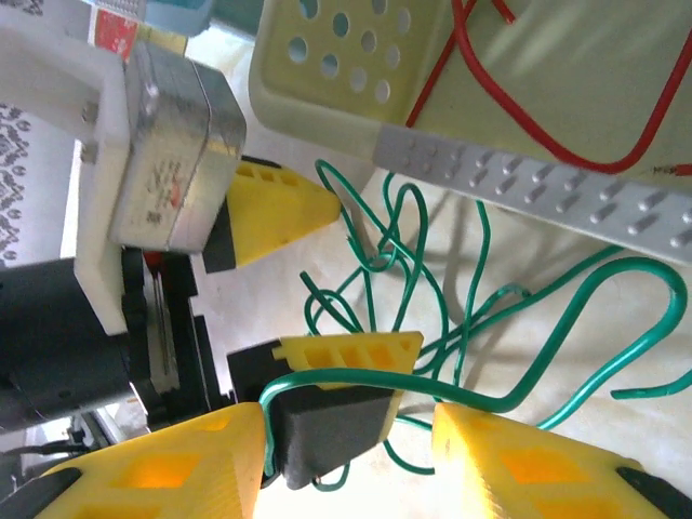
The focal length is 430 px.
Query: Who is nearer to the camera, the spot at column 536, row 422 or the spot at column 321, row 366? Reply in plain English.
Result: The spot at column 321, row 366, I think.
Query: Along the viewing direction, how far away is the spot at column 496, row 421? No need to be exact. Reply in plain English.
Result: Depth: 8 centimeters.
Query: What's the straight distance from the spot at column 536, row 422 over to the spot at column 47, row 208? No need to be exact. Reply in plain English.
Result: Looks like 68 centimeters.
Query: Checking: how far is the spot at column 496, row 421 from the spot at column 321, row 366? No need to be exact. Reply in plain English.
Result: 6 centimeters
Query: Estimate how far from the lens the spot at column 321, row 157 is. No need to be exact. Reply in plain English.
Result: I'd estimate 24 centimeters.
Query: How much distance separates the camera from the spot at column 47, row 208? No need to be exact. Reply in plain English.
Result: 60 centimeters from the camera.
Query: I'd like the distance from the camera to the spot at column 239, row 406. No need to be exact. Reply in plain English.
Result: Somewhere near 9 centimeters.
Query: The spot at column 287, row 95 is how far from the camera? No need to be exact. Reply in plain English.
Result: Its depth is about 15 centimeters.
